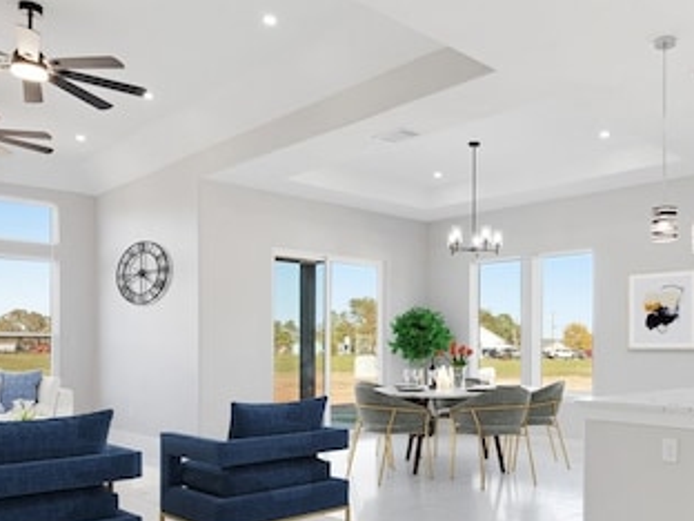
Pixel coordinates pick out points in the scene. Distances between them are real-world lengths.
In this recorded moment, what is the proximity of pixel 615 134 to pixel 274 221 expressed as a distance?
12.5 feet

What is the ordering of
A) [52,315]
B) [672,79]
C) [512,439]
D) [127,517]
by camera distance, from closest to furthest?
[127,517], [672,79], [512,439], [52,315]

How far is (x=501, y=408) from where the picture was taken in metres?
5.90

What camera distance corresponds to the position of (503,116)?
6089mm

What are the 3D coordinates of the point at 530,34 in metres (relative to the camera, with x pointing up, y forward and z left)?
(1.26, 3.92, -1.05)

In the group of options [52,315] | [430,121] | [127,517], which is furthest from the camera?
[52,315]

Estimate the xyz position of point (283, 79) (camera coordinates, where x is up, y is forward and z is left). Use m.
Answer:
(1.47, 6.02, 0.48)

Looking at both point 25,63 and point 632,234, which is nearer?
point 25,63

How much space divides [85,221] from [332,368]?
365cm

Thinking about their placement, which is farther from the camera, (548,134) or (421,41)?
(548,134)

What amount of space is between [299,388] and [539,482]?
12.1ft

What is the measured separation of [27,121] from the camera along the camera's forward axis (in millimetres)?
7719

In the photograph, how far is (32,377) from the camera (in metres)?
7.94

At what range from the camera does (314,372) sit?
28.6ft

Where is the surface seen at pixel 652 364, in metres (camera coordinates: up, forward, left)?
(-1.08, 6.80, -3.20)

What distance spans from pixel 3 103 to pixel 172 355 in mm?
2822

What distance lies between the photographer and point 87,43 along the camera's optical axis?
18.7 feet

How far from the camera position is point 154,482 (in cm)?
616

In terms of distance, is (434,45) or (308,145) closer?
(434,45)

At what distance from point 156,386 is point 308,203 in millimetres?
2667

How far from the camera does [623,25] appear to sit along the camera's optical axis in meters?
3.73

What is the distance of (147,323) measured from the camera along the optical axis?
8.16 meters

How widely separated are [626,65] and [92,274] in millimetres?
7253
